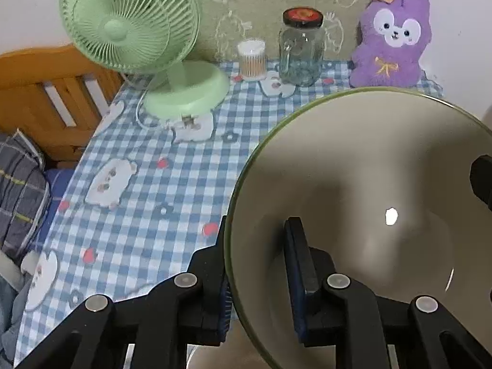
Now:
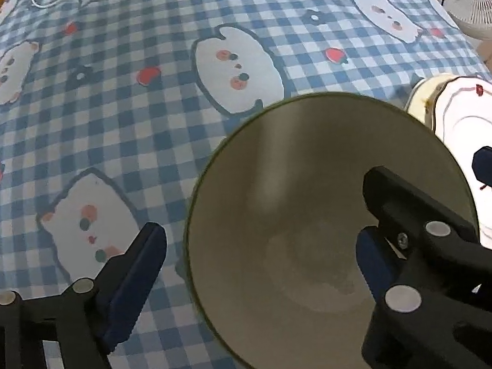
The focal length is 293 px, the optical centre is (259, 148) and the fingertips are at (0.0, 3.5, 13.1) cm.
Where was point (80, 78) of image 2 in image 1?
[163, 212]
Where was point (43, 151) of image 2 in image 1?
[127, 257]
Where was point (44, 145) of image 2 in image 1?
[129, 253]
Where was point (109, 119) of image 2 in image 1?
[177, 254]
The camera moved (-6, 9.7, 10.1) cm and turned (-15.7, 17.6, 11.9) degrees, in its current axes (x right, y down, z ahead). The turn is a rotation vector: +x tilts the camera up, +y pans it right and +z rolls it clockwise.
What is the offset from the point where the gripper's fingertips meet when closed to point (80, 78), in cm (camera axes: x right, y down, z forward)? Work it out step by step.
Match in image 1: (163, 212)
Lens distortion: too large to triangulate
Depth by eye ≈ 24.5 cm
Right of the camera ≈ -17.7 cm
Down from the camera ≈ -6.9 cm
Offset = (right, down, depth) - fingertips = (-17.7, -6.9, 24.5) - (0.0, 3.5, 13.1) = (-17.7, -10.4, 11.4) cm
Between the fingers? no
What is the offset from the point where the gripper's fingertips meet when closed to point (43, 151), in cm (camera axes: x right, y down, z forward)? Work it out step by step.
Match in image 1: (127, 257)
Lens distortion: too large to triangulate
Depth by eye ≈ 20.8 cm
Right of the camera ≈ -19.2 cm
Down from the camera ≈ 0.2 cm
Offset = (right, down, depth) - fingertips = (-19.2, 0.2, 20.8) - (0.0, 3.5, 13.1) = (-19.2, -3.3, 7.7) cm
Between the fingers? no
